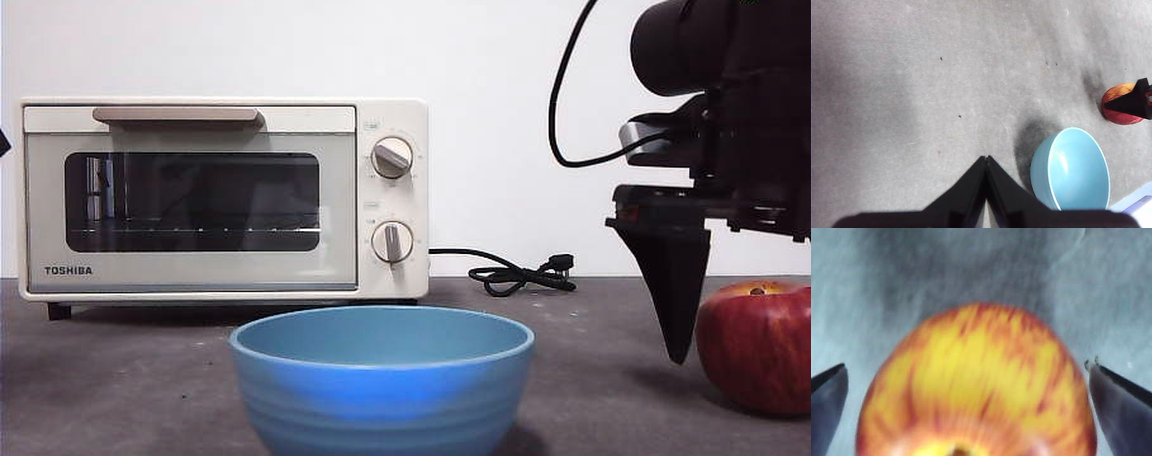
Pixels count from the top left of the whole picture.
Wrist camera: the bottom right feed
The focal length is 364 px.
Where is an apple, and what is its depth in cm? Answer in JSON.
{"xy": [974, 401], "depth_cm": 9.3}
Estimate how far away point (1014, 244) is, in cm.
14.4
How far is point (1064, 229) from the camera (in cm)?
14.2
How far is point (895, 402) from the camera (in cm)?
9.8
